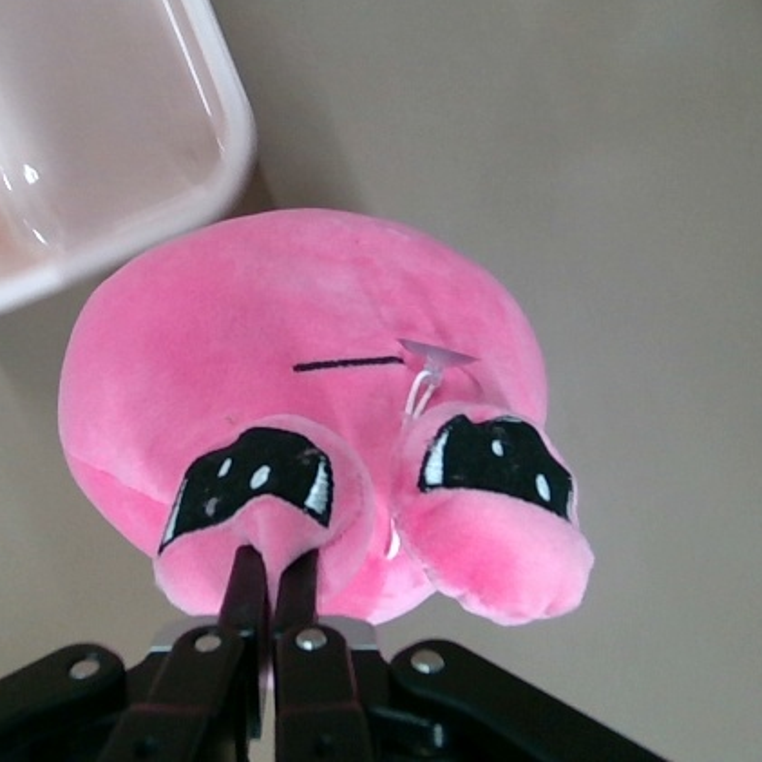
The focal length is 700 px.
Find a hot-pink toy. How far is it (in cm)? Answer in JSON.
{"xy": [303, 330], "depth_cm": 21.5}
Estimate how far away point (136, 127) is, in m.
0.531
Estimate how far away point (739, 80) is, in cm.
52.1
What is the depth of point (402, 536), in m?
0.174
